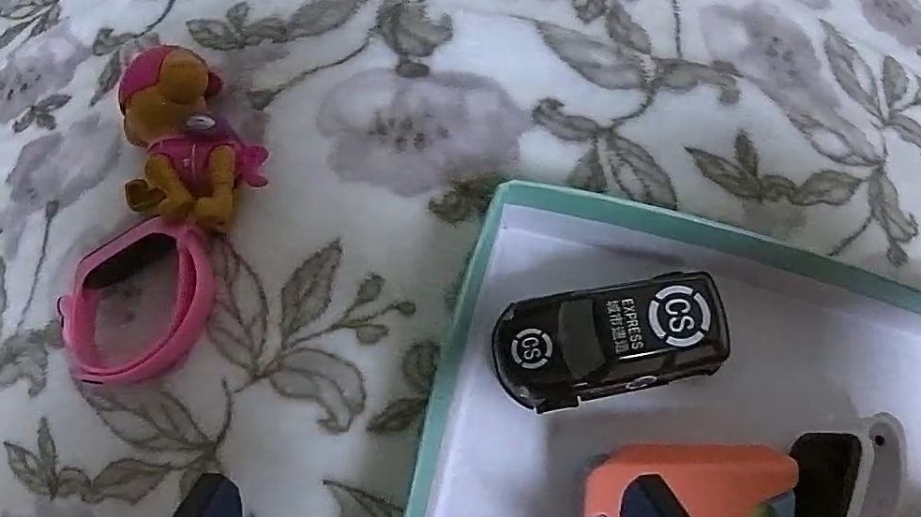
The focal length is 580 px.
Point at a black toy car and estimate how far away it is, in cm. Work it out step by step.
Position in the image: (608, 338)
Opposite edges: (598, 288), (619, 394)
Apparent size = √((619 − 598)² + (394 − 288)²) = 108 px
Physical size ≈ 3.1 cm
Distance from the camera = focal length × physical size / apparent size = 580 × 3.1 / 108 = 16.6 cm
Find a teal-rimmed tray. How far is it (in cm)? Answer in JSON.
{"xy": [420, 493], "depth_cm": 15.5}
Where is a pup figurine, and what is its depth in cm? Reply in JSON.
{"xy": [181, 137], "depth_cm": 18.5}
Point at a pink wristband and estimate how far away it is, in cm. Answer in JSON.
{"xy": [139, 305], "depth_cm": 19.5}
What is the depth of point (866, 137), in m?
0.192
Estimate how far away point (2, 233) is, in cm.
20.7
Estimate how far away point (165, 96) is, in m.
0.180
